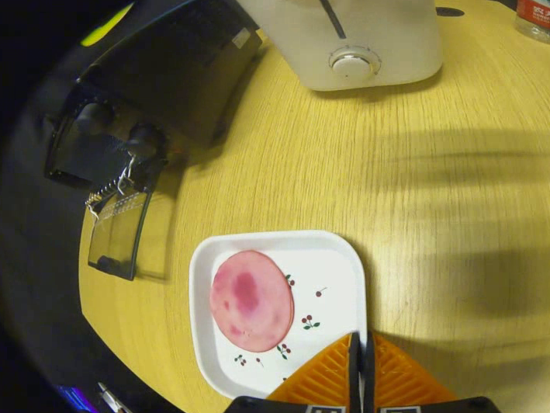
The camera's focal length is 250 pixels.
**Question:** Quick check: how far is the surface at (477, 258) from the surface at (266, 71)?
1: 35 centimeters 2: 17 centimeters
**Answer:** 1: 35 centimeters

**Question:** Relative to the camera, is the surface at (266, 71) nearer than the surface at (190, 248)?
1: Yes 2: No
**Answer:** 2: No

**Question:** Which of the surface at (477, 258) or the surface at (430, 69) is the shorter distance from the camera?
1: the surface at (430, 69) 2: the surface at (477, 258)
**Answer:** 2: the surface at (477, 258)

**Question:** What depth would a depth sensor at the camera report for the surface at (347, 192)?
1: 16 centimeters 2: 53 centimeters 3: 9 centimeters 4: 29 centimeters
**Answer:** 1: 16 centimeters

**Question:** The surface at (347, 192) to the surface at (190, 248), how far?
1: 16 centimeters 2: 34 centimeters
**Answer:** 1: 16 centimeters

